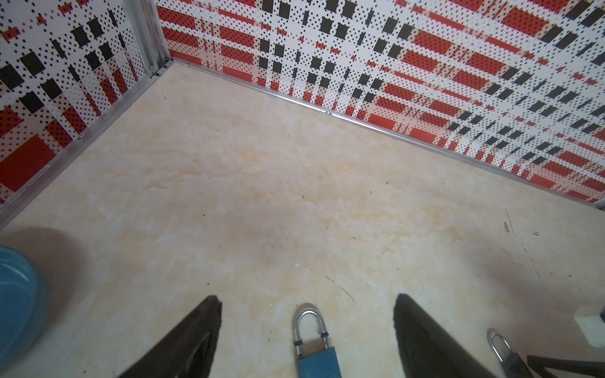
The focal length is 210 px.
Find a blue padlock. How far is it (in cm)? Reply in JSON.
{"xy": [316, 365], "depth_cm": 22.3}
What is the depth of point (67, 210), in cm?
25.3
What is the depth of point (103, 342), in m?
0.20
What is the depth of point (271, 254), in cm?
28.6
